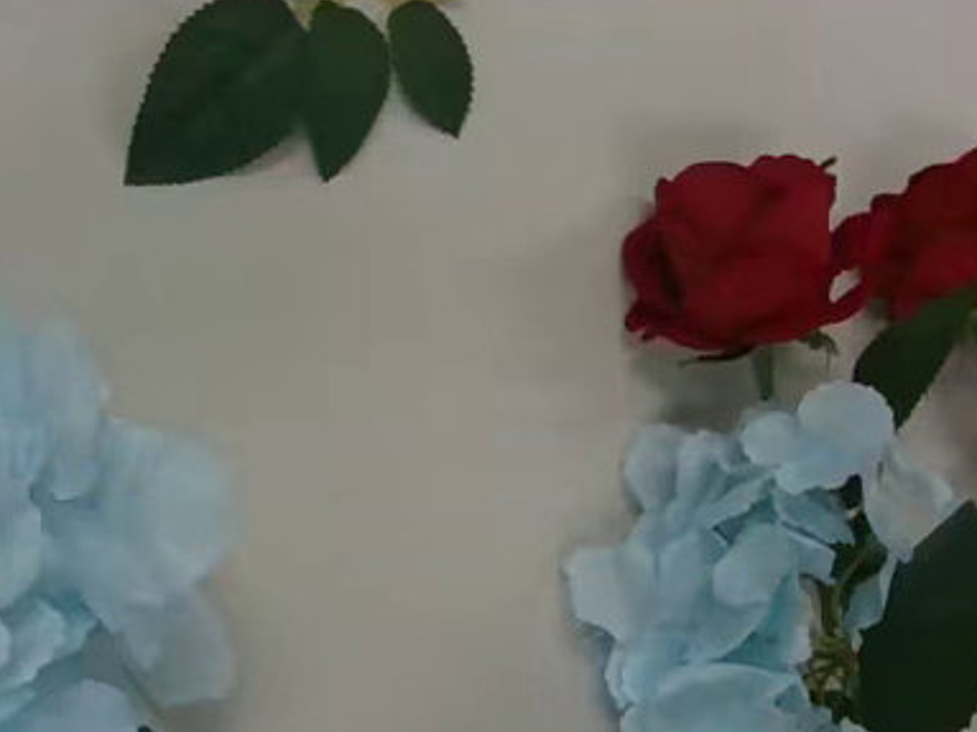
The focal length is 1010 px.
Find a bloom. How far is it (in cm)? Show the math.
Position in the image: (710, 253)
Endpoints: (625, 267), (848, 241)
Span in pixels = √((848 − 625)² + (267 − 241)²) = 225 px
Actual span ≈ 7.8 cm
Distance = focal length × actual span / span in pixels = 1010 × 7.8 / 225 = 35.0 cm
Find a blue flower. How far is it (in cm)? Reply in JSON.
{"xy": [705, 628], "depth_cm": 32.1}
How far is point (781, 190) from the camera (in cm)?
32.7
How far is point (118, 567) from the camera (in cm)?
19.8
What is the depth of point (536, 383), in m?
0.357
